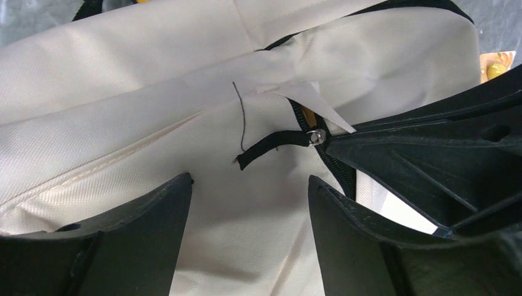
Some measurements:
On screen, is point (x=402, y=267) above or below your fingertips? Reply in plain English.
In the picture, point (x=402, y=267) is below the fingertips.
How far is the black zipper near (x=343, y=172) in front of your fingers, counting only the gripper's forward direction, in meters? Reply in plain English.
Along the tool axis, the black zipper near (x=343, y=172) sits beyond the tool tip by 0.02 meters.
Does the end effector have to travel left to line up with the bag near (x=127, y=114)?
yes
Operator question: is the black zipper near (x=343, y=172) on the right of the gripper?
yes
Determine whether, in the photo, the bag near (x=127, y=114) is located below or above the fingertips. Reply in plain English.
In the photo, the bag near (x=127, y=114) is above the fingertips.
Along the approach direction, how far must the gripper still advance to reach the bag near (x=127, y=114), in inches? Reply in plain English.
The gripper's remaining advance to be level with the bag near (x=127, y=114) is 1 inch.
